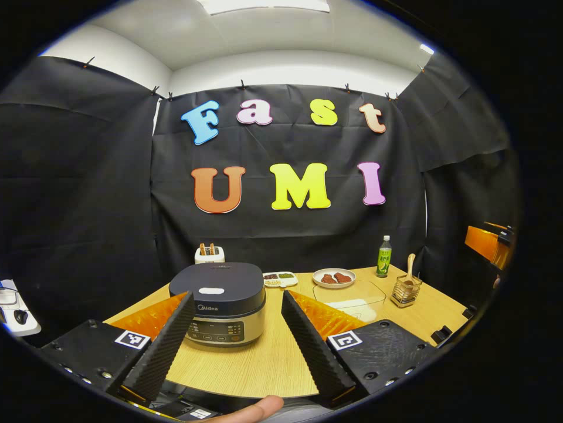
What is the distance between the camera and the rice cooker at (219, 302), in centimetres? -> 28.4 centimetres
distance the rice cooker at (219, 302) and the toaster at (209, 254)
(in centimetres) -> 48.0 centimetres
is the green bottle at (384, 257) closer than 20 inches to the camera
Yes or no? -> No
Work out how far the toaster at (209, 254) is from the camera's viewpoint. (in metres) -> 0.724 metres
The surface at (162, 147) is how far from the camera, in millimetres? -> 937 millimetres
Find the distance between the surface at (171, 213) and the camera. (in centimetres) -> 93.1 centimetres
